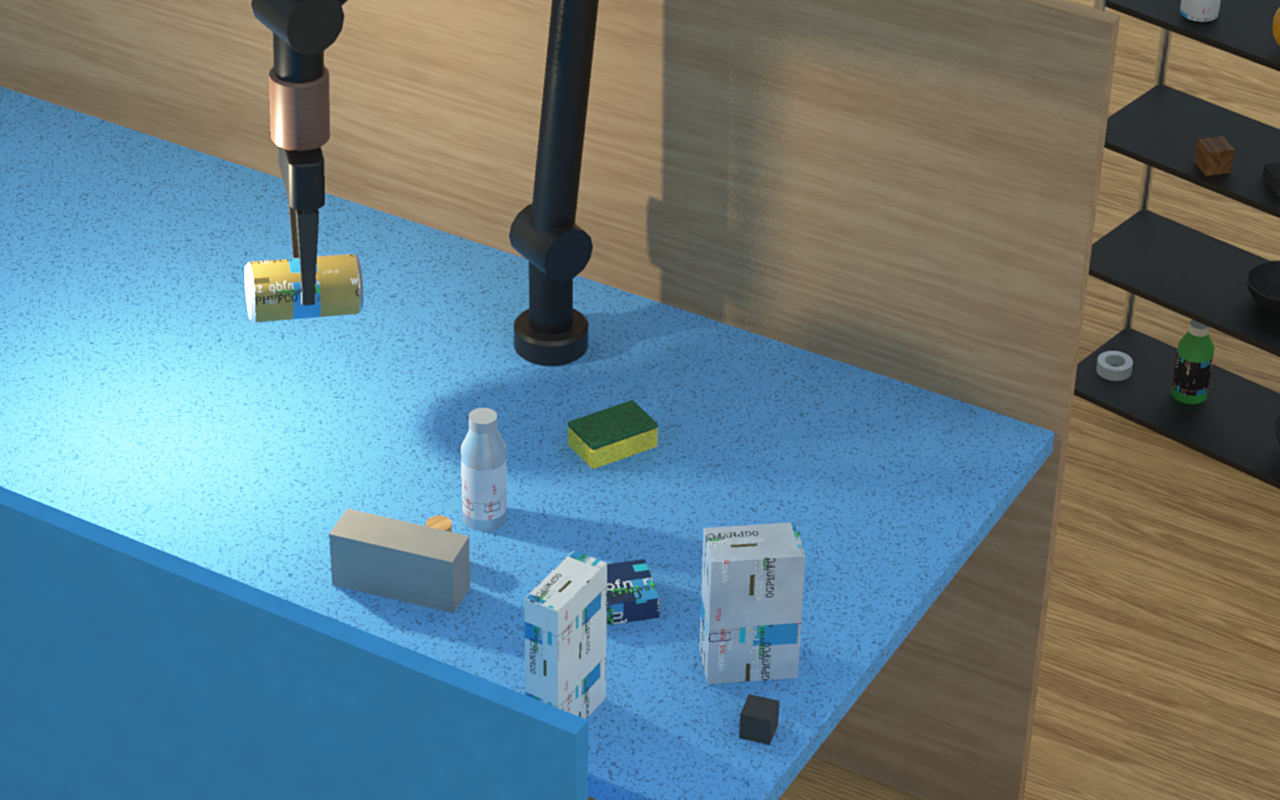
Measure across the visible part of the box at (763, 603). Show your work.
True size ≈ 10.0 cm
Opposite edges: (701, 603), (801, 603)
Size in the image = 801 − 701 = 100 px
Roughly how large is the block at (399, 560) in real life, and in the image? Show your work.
True size ≈ 14.9 cm
Opposite edges: (330, 544), (469, 576)
Size in the image = √((469 − 330)² + (576 − 544)²) = 143 px
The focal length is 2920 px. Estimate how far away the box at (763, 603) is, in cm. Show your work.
Depth = focal length × true size / size in the image = 2920 × 10.0 / 100 = 292.0 cm
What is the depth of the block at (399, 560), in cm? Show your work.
Depth = focal length × true size / size in the image = 2920 × 14.9 / 143 = 304.3 cm
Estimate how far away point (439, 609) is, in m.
3.045
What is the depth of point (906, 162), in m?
3.239
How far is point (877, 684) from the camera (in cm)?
366.7
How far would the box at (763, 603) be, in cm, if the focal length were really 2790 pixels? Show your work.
Depth = focal length × true size / size in the image = 2790 × 10.0 / 100 = 279.0 cm
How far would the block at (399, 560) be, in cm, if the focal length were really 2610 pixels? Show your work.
Depth = focal length × true size / size in the image = 2610 × 14.9 / 143 = 272.0 cm
